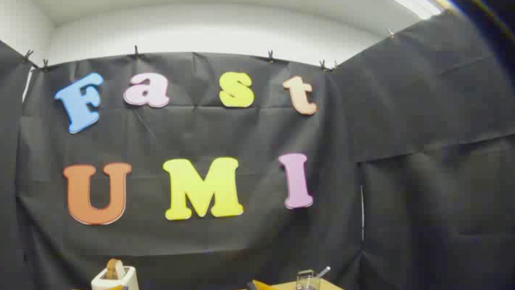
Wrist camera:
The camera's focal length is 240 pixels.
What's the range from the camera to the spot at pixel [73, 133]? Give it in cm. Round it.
89
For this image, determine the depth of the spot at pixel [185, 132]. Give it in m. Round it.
1.09
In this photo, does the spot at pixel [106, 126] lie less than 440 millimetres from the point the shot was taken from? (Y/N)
N
